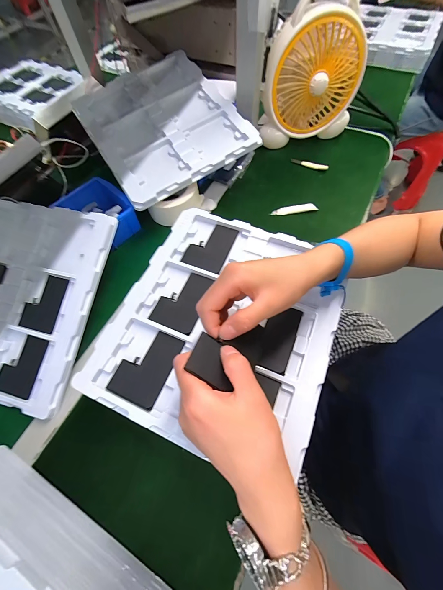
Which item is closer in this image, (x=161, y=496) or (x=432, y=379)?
(x=432, y=379)

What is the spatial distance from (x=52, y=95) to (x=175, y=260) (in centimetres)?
68.8

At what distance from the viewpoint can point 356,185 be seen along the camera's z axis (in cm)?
54.8

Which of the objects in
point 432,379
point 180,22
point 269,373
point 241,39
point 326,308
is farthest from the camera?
point 180,22

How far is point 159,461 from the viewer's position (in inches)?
14.11

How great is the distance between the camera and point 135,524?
31.1 cm

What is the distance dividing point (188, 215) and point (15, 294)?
311mm

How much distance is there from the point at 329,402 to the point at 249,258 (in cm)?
27.2

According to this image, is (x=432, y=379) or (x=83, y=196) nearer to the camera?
(x=432, y=379)

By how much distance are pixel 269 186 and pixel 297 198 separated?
7.3 centimetres

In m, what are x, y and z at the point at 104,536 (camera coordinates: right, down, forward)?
(-0.139, 0.288, 0.296)

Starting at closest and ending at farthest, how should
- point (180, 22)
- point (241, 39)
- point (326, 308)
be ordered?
point (326, 308) < point (241, 39) < point (180, 22)

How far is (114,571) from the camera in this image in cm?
26.0

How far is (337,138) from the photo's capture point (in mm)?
621

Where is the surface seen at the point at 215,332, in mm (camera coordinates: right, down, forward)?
(-5, 36, 238)

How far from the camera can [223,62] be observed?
22.61 inches

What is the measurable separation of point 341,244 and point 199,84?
493 mm

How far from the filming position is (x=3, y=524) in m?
0.238

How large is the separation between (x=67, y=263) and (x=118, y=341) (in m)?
0.174

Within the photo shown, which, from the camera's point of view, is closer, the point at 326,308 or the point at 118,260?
the point at 326,308

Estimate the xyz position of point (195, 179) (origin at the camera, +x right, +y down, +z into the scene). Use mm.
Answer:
(-49, -219, 469)

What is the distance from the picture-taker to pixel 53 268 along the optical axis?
402mm

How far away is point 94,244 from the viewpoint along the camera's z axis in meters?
0.398
